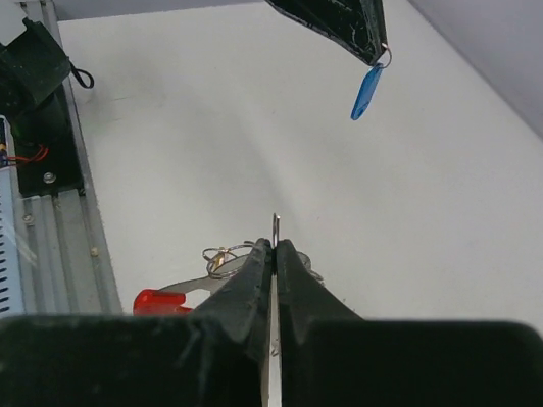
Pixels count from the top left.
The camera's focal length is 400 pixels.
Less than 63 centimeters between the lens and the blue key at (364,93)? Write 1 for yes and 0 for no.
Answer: 1
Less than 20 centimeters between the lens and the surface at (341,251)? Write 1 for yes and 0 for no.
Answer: 0
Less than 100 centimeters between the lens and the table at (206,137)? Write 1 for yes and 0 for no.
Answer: 1
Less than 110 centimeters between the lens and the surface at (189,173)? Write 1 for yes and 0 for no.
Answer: 1
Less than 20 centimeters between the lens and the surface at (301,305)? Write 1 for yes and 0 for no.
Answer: 1
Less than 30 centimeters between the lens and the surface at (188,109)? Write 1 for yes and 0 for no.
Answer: 0
